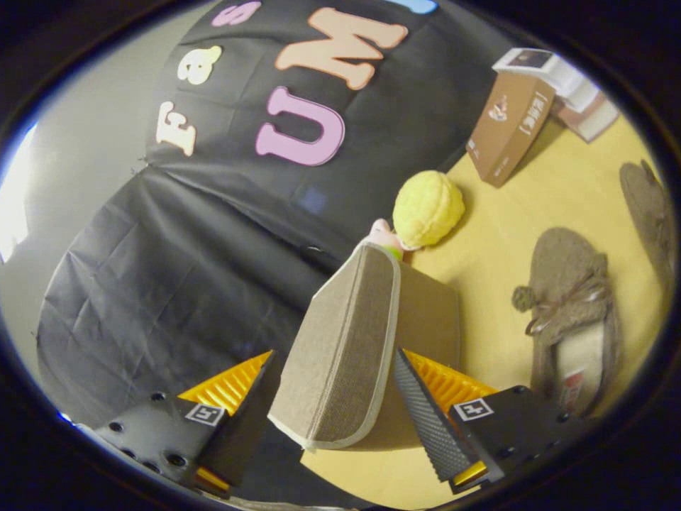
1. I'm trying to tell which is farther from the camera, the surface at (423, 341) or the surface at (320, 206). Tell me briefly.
Looks like the surface at (320, 206).
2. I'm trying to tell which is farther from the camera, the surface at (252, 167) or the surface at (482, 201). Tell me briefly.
Looks like the surface at (252, 167).
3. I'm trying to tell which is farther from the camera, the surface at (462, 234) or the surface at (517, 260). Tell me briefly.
Looks like the surface at (462, 234).
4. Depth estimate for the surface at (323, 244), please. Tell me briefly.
It's roughly 0.952 metres from the lens.
